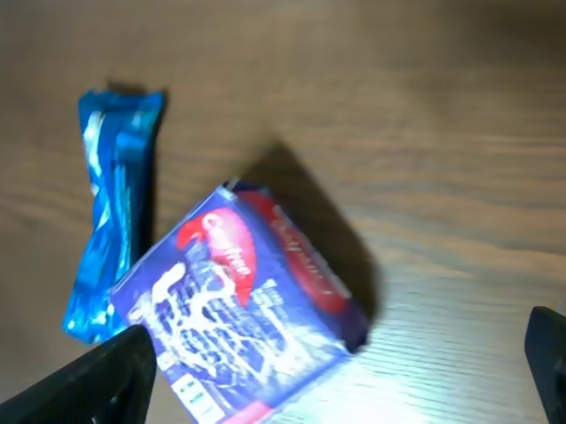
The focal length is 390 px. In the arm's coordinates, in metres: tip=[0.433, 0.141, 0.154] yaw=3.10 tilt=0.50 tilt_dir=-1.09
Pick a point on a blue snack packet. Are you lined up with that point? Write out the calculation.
Blue snack packet: pixel (119, 116)
Where the gripper would land: (395, 261)
Error right in the picture: about -0.190 m
Error up in the picture: about 0.098 m
Picture right, in the arm's axes = (cos(yaw), sin(yaw)) = (cos(3.10), sin(3.10)) = (-0.999, 0.042)
Picture up, in the arm's axes = (-sin(yaw), cos(yaw)) = (-0.042, -0.999)
Move = error right * picture right + error up * picture up = -0.190 * (-0.999, 0.042) + 0.098 * (-0.042, -0.999) = (0.186, -0.106) m
New position = tip + move = (0.433, 0.141) + (0.186, -0.106) = (0.619, 0.035) m
Distance to move = sqrt(0.186^2 + (-0.106)^2) = 0.214 m
Lined up (within 0.02 m)? 0.214 >= 0.02, so no
